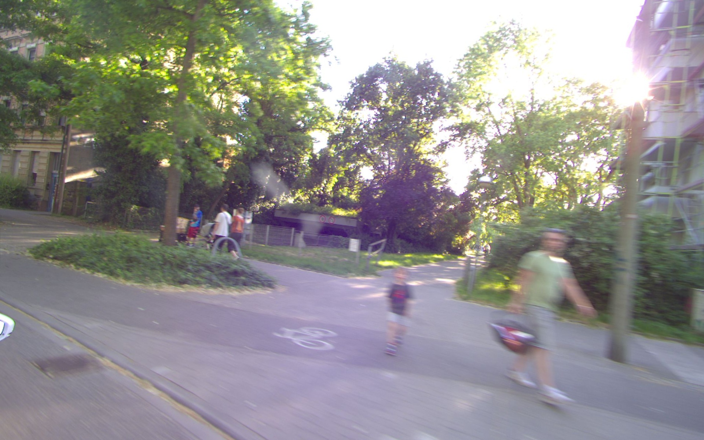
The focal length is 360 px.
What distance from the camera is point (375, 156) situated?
90.4 feet

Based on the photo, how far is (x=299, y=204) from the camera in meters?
29.0

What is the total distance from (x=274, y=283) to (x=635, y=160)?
295 inches

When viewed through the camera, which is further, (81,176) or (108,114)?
(81,176)

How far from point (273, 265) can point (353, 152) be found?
15.2 m

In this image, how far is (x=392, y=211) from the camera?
23.4 metres

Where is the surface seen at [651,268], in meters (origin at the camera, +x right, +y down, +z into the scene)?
(7.55, 0.95, 9.18)

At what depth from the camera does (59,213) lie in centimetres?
2089

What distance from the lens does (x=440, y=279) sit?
45.8 ft

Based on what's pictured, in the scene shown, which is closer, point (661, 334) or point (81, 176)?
point (661, 334)

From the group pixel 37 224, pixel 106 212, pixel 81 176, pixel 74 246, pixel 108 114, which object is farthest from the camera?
pixel 81 176

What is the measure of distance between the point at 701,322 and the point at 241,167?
758 inches

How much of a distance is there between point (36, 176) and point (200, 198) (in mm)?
9765

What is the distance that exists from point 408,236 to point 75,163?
26.7 m

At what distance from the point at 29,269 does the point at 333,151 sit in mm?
29304

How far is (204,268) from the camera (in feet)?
25.9

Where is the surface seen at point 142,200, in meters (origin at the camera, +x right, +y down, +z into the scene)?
(-11.62, -1.58, 19.95)

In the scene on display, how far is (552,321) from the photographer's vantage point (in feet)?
13.5

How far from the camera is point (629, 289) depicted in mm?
5893

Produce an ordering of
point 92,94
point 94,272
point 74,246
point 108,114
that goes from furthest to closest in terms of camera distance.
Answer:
point 108,114
point 74,246
point 92,94
point 94,272

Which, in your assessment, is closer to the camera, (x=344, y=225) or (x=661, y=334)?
(x=661, y=334)

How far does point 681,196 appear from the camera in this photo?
529 inches

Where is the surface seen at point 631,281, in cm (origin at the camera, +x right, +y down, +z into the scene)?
(450, 80, 587)
